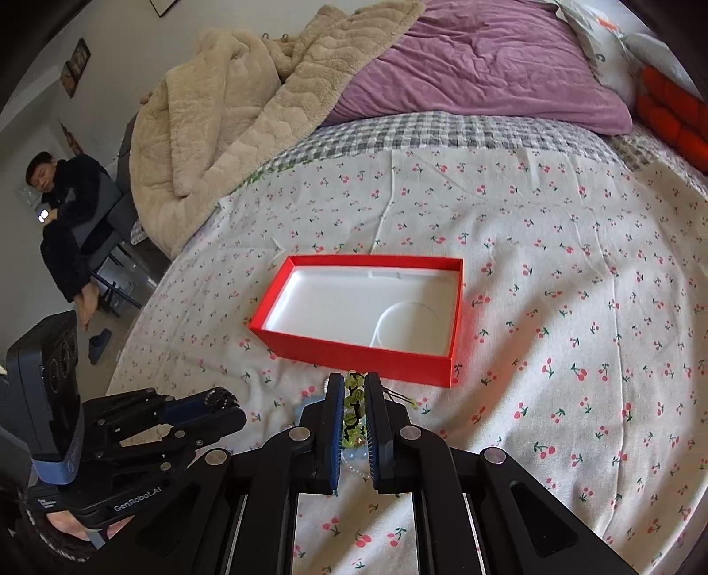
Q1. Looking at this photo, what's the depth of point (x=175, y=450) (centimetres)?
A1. About 11.1 cm.

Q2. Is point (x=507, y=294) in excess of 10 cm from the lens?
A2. yes

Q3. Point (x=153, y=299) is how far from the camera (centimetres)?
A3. Maybe 48.0 cm.

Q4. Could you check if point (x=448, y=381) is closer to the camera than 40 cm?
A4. yes

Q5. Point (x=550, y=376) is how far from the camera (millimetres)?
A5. 179 mm or so.

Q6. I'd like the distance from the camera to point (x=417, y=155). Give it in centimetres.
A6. That's 35.6 cm.

